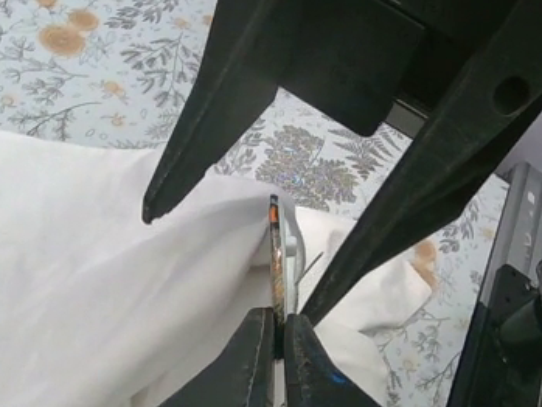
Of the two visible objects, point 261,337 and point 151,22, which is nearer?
point 261,337

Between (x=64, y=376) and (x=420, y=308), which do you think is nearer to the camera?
(x=64, y=376)

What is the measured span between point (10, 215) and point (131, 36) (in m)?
0.25

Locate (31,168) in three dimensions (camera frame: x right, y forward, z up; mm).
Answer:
(-187, 482, 27)

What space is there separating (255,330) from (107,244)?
362 millimetres

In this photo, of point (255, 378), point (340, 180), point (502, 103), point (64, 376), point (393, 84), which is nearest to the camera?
point (255, 378)

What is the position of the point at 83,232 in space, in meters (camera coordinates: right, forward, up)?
(-0.142, 0.465, -0.022)

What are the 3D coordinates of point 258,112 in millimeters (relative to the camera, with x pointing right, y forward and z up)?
(-4, 205, 30)

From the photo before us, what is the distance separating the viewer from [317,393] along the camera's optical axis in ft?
0.29

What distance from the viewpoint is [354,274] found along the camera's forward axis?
160mm

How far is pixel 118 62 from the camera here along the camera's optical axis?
59.1cm

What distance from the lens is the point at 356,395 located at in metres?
0.09

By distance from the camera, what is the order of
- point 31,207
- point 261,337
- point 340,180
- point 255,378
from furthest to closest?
point 340,180, point 31,207, point 261,337, point 255,378

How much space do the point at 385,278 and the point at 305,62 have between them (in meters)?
0.37

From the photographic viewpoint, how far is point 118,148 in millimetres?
529

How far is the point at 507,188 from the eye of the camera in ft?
2.42

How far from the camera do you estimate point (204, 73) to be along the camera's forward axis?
167mm

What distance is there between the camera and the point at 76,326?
41.8cm

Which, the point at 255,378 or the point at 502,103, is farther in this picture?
the point at 502,103

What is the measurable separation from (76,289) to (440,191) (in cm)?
33.0

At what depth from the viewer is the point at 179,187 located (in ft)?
0.58

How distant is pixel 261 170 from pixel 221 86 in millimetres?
417
